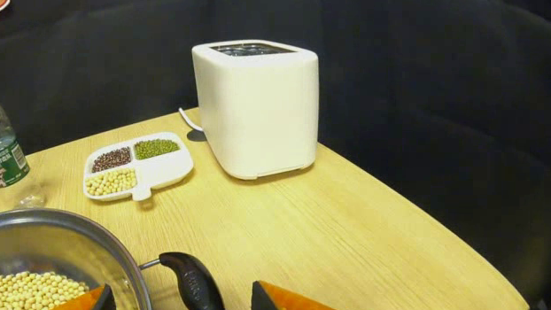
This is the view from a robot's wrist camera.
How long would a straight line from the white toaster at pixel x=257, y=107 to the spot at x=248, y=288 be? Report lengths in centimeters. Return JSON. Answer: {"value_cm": 19.3}
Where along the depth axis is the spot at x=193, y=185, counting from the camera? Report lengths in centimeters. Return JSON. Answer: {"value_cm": 33.7}
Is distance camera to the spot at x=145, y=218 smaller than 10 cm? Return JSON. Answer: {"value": false}
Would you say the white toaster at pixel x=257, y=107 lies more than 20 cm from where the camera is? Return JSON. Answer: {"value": true}
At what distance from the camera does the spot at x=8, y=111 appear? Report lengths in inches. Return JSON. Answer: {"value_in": 16.1}
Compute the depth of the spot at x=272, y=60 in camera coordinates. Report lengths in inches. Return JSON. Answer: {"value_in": 10.7}
